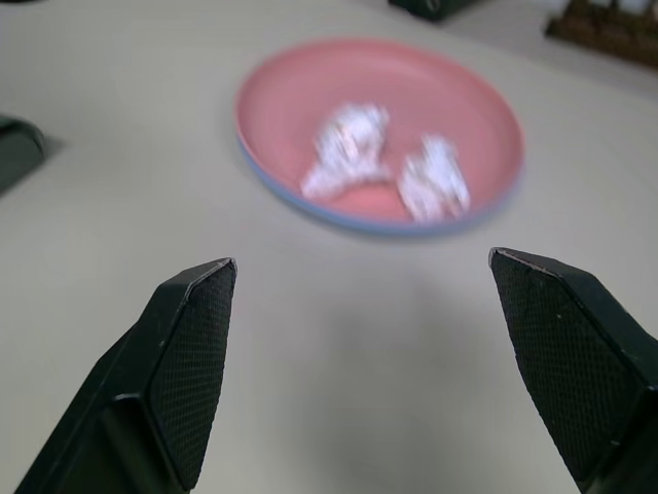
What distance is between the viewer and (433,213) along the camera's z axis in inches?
9.55

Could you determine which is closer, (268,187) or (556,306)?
(556,306)

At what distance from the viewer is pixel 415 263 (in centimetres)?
22.9

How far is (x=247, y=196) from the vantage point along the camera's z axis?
0.846ft

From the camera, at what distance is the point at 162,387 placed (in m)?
0.061

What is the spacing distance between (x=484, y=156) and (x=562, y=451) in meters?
0.251

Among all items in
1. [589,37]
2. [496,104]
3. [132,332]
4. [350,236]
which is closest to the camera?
[132,332]

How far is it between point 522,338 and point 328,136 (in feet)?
0.721

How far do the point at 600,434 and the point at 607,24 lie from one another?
1.921 feet

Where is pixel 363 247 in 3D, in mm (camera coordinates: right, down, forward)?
(22, 1, 237)

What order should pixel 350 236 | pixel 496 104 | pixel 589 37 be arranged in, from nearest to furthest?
pixel 350 236 → pixel 496 104 → pixel 589 37

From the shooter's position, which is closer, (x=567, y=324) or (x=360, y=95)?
(x=567, y=324)

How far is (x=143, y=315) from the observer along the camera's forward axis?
0.223ft

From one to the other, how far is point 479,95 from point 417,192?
4.94 inches

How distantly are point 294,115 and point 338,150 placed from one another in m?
0.063

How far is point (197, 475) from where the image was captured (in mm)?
73

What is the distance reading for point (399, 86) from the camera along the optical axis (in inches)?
13.66

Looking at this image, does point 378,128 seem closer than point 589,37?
Yes

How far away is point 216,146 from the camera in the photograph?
0.947ft

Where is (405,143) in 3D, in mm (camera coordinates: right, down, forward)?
(60, -76, 302)

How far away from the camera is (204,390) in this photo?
76mm

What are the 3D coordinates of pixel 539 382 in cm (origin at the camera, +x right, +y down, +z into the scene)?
(4.2, 2.7, 7.9)

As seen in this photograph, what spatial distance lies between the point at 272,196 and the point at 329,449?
165mm
